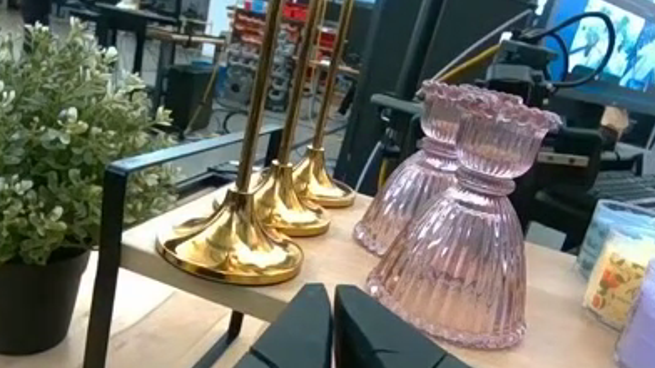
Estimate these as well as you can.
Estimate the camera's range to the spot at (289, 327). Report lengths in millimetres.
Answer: 83
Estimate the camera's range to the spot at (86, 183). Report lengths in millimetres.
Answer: 300
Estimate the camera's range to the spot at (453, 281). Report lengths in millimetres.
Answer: 221
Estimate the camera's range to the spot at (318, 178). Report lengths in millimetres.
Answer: 361
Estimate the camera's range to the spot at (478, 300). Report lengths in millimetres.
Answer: 220
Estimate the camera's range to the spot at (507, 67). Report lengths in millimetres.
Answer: 622
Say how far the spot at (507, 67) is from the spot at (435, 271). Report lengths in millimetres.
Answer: 457
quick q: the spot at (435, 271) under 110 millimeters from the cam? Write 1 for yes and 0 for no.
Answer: 0
